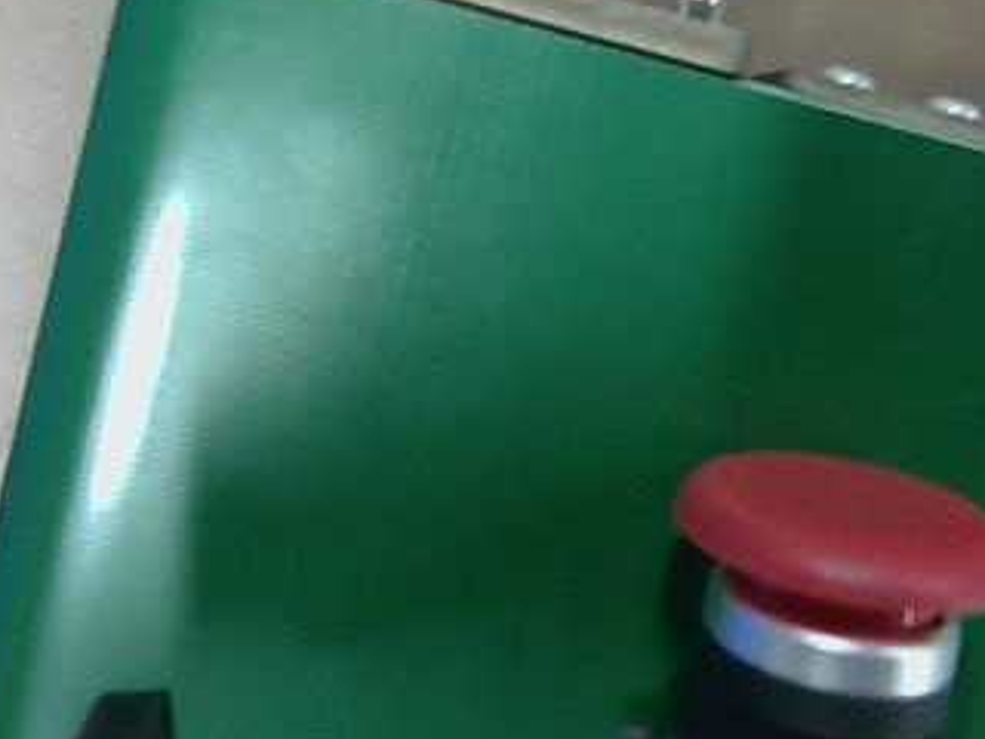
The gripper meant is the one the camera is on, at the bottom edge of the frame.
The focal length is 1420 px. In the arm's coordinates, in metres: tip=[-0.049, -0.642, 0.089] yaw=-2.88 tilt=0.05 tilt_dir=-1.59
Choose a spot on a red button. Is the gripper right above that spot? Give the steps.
Red button: pixel (823, 528)
Spot straight below the gripper: (607, 646)
Gap right in the image: about 0.025 m
Gap up in the image: about 0.019 m
Image right, in the arm's axes = (cos(yaw), sin(yaw)) = (cos(-2.88), sin(-2.88)) = (-0.966, -0.259)
Image up, in the arm's axes = (-sin(yaw), cos(yaw)) = (0.259, -0.966)
Move = gap right * image right + gap up * image up = 0.025 * (-0.966, -0.259) + 0.019 * (0.259, -0.966) = (-0.019, -0.025) m
Target = tip + move = (-0.049, -0.642) + (-0.019, -0.025) = (-0.068, -0.667) m
Length of the move = sqrt((-0.019)^2 + (-0.025)^2) = 0.031 m
Lined up (within 0.02 m)? 0.031 >= 0.02, so no
